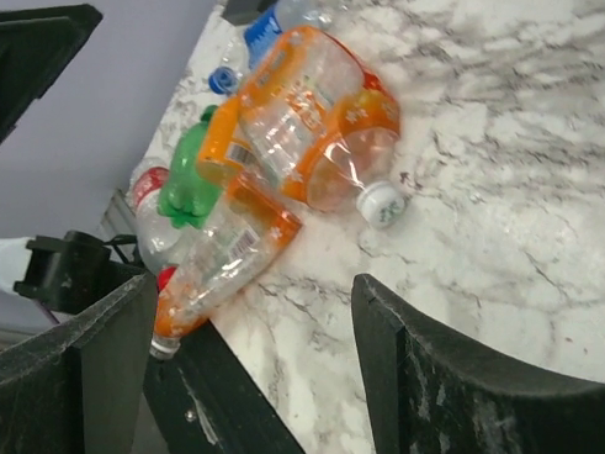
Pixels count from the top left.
- Pretend the robot grabs the blue cap at (x=222, y=80) and brings it to the orange bottle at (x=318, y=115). Does the gripper carry it left or right in the frame?
= right
- compared to the orange bottle, is the blue cap at (x=222, y=80) closer to or farther from the camera?
= farther
- Is the orange bottle too wide relative to a 20 cm gripper opening? Return a boolean.
= False
